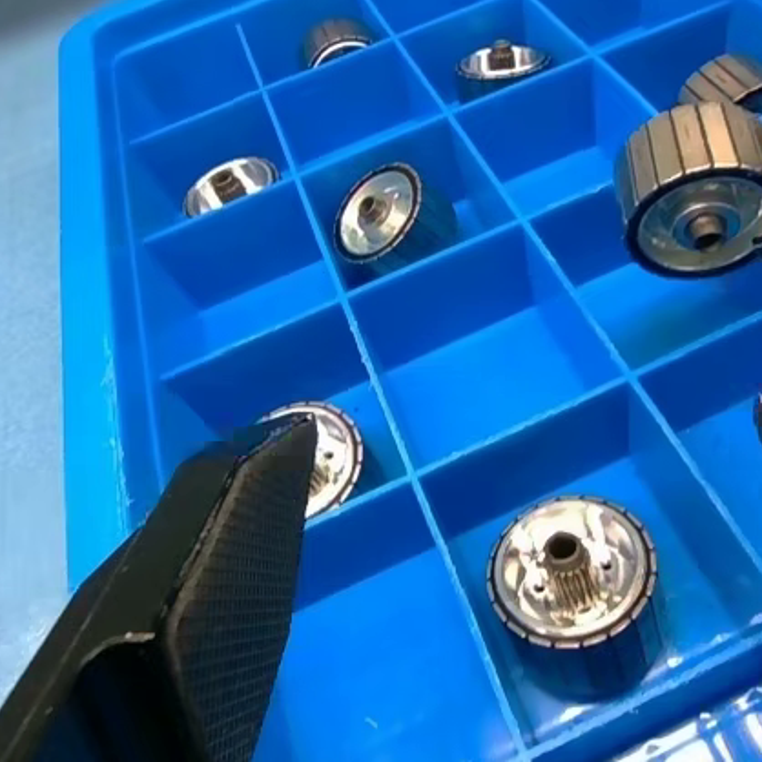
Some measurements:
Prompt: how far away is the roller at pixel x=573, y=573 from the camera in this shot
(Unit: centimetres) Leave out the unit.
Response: 15

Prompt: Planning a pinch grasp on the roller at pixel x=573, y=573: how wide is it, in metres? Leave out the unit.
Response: 0.03

